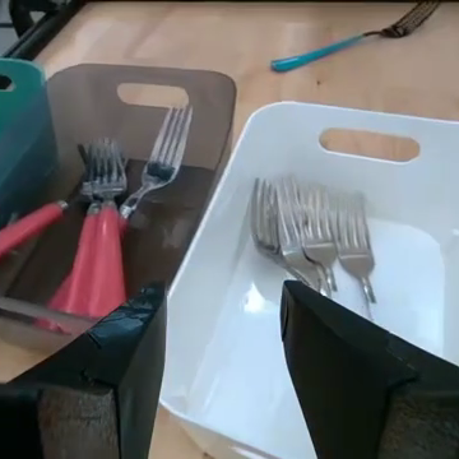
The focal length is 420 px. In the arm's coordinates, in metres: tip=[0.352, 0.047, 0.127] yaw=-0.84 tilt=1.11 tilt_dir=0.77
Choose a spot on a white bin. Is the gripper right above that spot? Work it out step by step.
White bin: at (436, 193)
Spot straight below the gripper: (225, 453)
Gap right in the picture ≈ 0.139 m
Gap up in the picture ≈ 0.131 m
Picture right, in the arm's axes = (cos(yaw), sin(yaw)) = (cos(-0.84), sin(-0.84)) = (0.667, -0.745)
Picture up, in the arm's axes = (-sin(yaw), cos(yaw)) = (0.745, 0.667)
Move = gap right × picture right + gap up × picture up = 0.139 × (0.667, -0.745) + 0.131 × (0.745, 0.667) = (0.190, -0.016) m
Goal = tip + move = (0.352, 0.047) + (0.190, -0.016) = (0.542, 0.031) m
Distance to move = √(0.190² + (-0.016)²) = 0.191 m
Lined up (within 0.02 m)? 0.191 ≥ 0.02, so no
